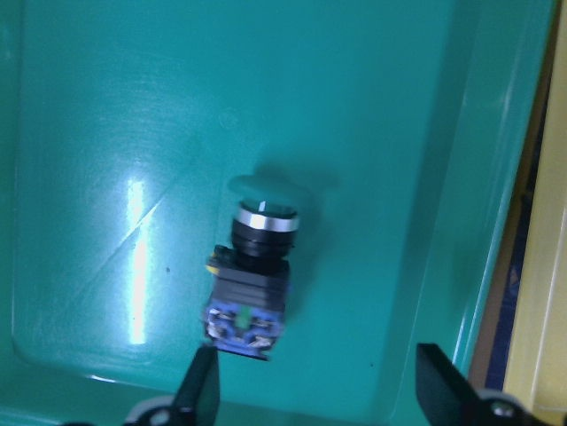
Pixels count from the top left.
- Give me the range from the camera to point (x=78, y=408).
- 21.1 centimetres.
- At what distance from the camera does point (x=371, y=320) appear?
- I'd estimate 21.1 centimetres.
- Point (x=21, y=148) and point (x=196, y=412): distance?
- That's roughly 16.3 centimetres.
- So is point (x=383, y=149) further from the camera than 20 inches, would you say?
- No
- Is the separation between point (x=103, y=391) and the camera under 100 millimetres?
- No
